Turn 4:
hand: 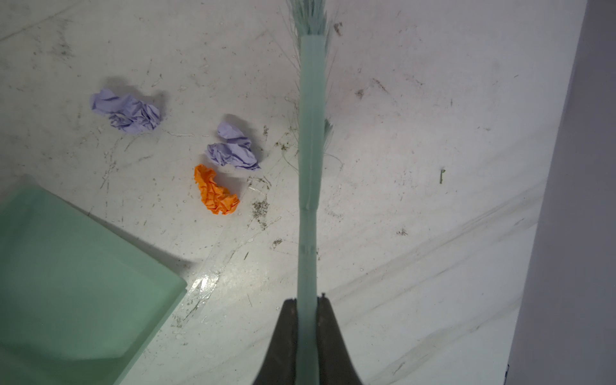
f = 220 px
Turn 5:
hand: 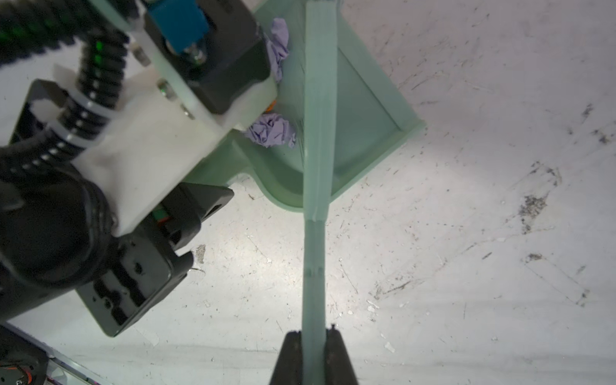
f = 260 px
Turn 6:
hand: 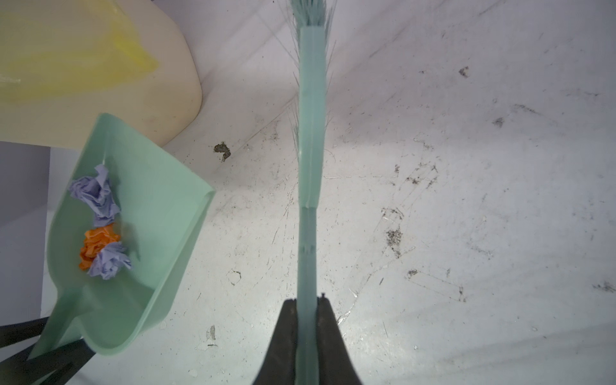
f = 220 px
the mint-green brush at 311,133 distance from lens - 9 cm
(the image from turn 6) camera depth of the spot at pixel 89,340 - 14 cm
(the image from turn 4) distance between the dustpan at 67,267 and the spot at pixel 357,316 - 28 cm
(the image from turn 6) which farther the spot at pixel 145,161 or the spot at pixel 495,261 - the spot at pixel 495,261
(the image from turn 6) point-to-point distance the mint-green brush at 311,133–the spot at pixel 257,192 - 22 cm
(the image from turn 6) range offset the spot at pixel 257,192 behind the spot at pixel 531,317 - 11 cm
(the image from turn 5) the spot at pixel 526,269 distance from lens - 19 cm
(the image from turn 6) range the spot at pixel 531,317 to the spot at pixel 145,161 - 34 cm
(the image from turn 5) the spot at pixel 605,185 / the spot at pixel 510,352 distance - 14 cm
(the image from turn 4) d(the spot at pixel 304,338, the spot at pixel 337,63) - 20 cm
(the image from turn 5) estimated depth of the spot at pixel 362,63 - 20 cm
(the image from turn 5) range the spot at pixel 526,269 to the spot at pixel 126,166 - 26 cm
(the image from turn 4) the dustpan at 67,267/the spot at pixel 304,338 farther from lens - the dustpan at 67,267
